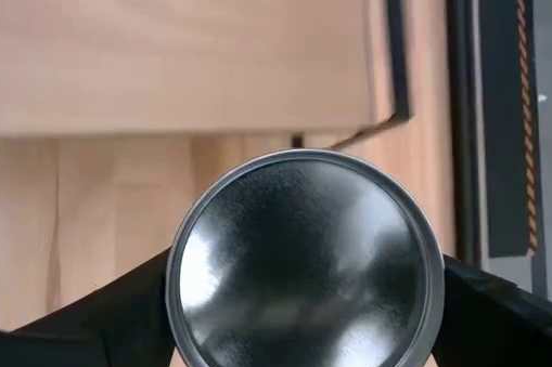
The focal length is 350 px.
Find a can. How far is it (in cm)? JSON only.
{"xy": [305, 271], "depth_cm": 9.0}
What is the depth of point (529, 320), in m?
0.062
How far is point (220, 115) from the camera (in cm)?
18.8
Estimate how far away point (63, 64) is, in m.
0.173
